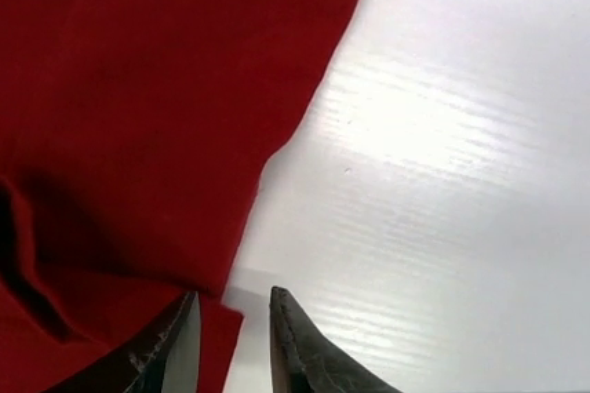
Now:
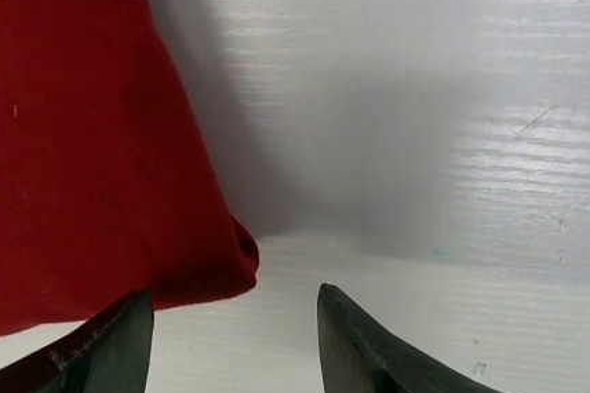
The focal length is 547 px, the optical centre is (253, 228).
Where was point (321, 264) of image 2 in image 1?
out of view
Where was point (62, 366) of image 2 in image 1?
on the gripper
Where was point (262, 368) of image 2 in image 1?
out of view
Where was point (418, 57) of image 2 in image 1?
out of view
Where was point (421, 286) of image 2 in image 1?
out of view
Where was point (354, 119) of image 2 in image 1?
out of view
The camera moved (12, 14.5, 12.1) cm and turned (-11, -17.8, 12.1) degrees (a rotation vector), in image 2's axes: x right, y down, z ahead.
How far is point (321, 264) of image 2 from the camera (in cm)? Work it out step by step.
Match in image 1: out of view, so can't triangulate
Depth ≈ 16.8 cm
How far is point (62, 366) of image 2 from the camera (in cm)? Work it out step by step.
Match in image 1: it moves with the camera, so can't triangulate
Depth ≈ 9.2 cm
